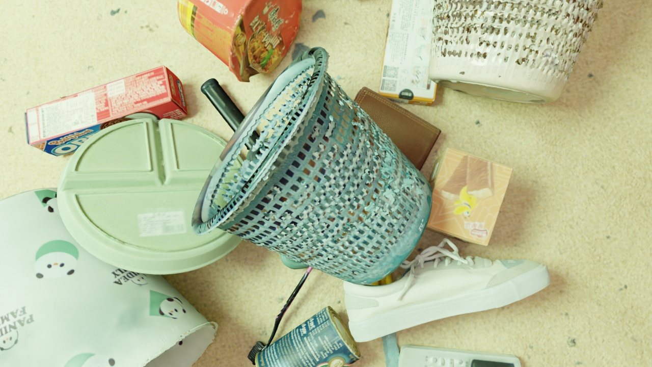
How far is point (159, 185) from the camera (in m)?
0.55
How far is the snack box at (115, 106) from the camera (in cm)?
63.7
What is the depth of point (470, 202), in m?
0.53
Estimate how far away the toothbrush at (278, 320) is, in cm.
60.3
